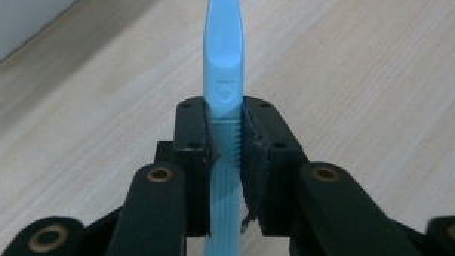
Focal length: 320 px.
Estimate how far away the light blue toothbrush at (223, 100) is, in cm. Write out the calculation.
True size ≈ 1.0 cm
Endpoints: (206, 100), (242, 100)
Size in the image = 242 - 206 = 36 px
Distance = focal length · true size / size in the image = 320 · 1.0 / 36 = 8.9 cm
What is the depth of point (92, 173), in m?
0.155
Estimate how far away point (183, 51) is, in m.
0.177
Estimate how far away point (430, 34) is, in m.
0.181
